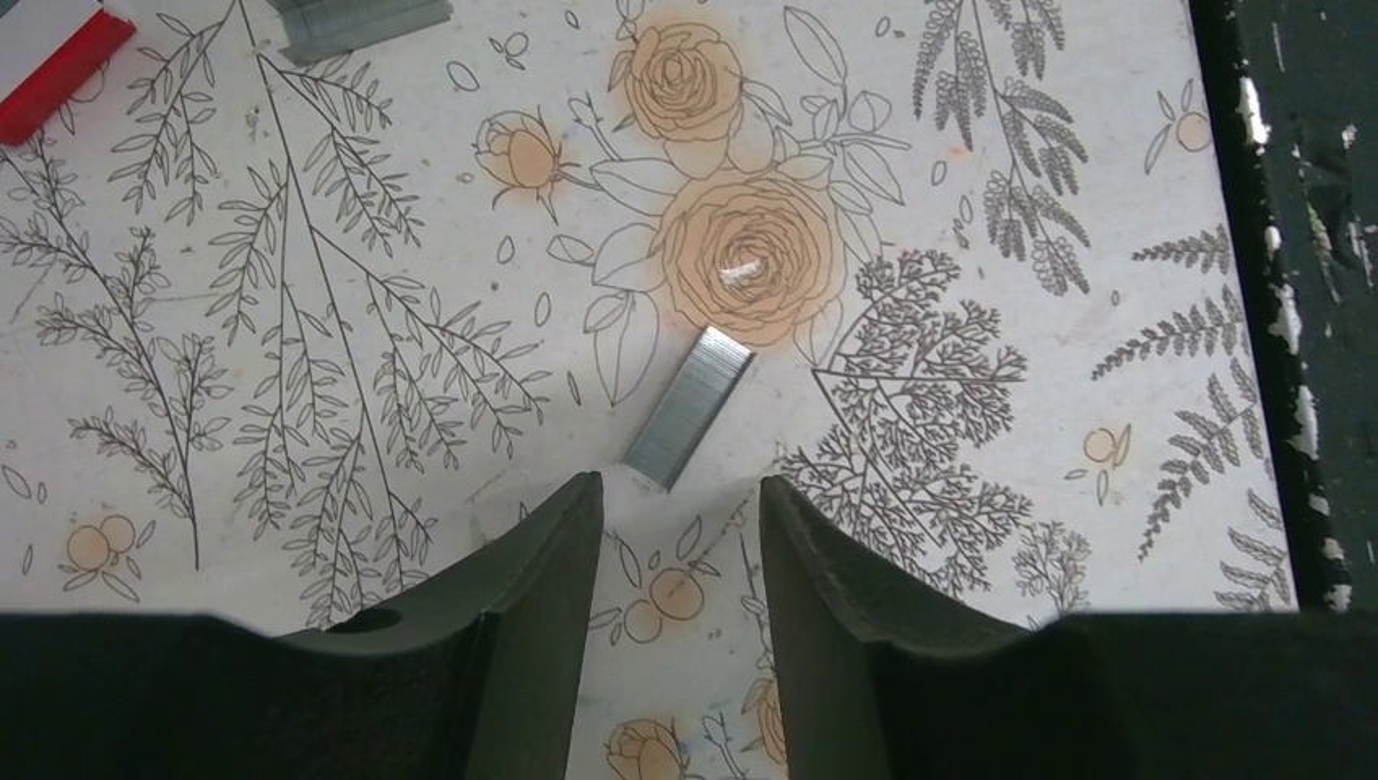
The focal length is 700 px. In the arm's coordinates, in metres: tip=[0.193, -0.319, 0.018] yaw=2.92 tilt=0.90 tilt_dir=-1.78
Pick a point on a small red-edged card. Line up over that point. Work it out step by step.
Small red-edged card: at (59, 33)
Going straight down, the gripper lands at: (683, 481)
Gap right in the image ≈ -0.130 m
Gap up in the image ≈ 0.093 m
Image right, in the arm's axes = (cos(yaw), sin(yaw)) = (cos(2.92), sin(2.92)) = (-0.976, 0.220)
Image up, in the arm's axes = (-sin(yaw), cos(yaw)) = (-0.220, -0.976)
Move = gap right × image right + gap up × image up = -0.130 × (-0.976, 0.220) + 0.093 × (-0.220, -0.976) = (0.106, -0.119) m
Target = tip + move = (0.193, -0.319) + (0.106, -0.119) = (0.299, -0.438) m
Distance to move = √(0.106² + (-0.119)²) = 0.159 m
Lined up before moving (within 0.02 m)? 0.159 ≥ 0.02, so no
